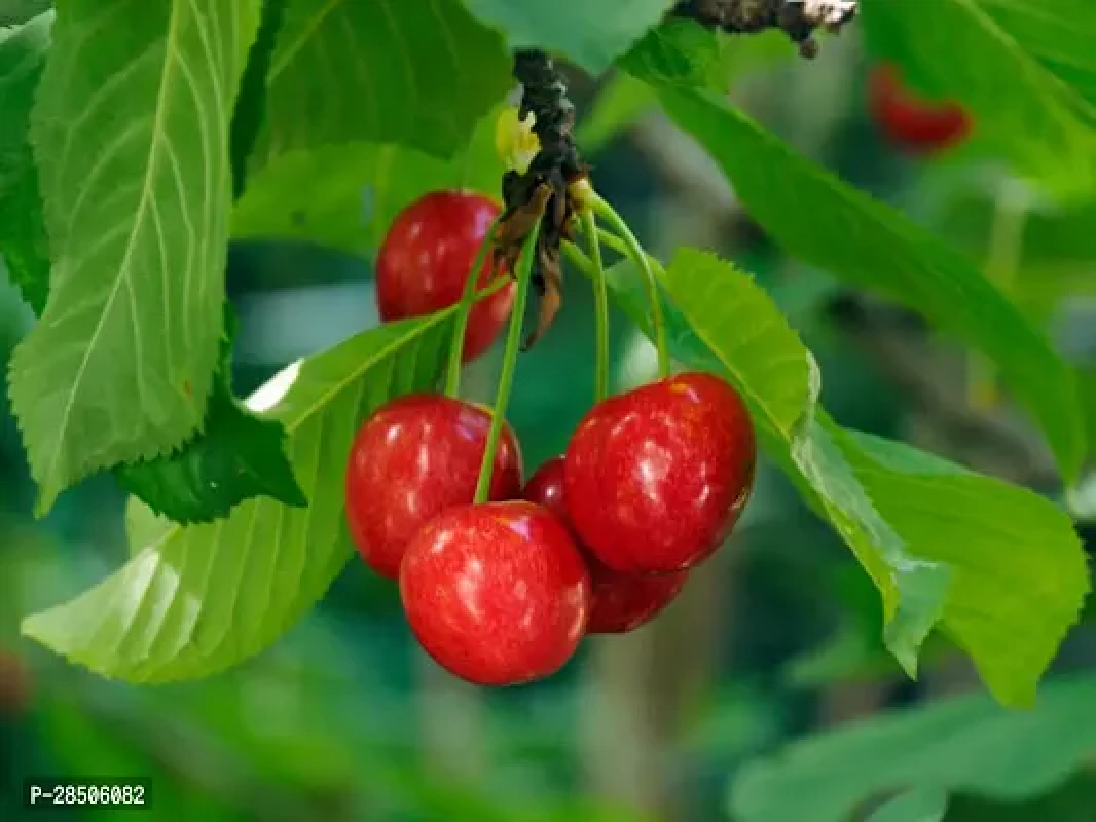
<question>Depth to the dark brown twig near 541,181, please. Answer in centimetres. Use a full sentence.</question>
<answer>Looking through the camera, the dark brown twig near 541,181 is about 27.6 centimetres away.</answer>
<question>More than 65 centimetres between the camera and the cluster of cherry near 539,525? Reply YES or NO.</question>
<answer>NO</answer>
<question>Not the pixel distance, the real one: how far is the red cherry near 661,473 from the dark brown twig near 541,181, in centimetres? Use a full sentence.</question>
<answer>In the real scene, the red cherry near 661,473 and the dark brown twig near 541,181 are separated by 3.9 centimetres, point to point.</answer>
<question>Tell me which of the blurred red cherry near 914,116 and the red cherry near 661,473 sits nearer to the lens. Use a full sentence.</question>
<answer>Between the blurred red cherry near 914,116 and the red cherry near 661,473, the one that comes first in depth is the red cherry.</answer>
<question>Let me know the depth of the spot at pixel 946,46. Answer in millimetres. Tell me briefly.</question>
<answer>The depth of the spot at pixel 946,46 is 315 millimetres.</answer>
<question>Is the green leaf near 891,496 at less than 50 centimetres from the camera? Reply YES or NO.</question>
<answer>YES</answer>
